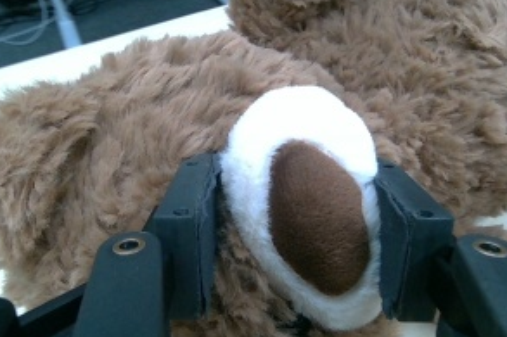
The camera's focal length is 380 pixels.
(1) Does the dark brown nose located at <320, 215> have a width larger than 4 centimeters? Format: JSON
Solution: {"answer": false}
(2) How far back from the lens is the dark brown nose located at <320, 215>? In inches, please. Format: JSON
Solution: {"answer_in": 3.4}
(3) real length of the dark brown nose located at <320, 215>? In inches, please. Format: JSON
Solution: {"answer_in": 1.3}
